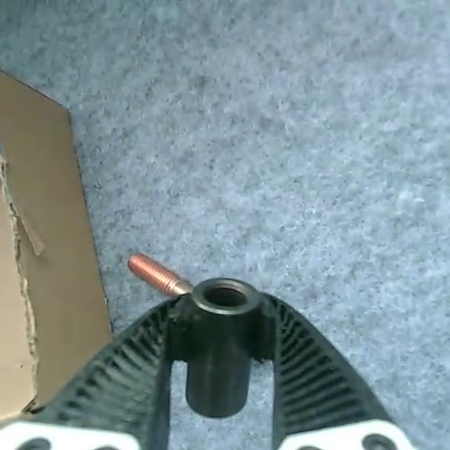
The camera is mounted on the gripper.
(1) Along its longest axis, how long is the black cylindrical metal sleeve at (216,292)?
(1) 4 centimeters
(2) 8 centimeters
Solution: 1
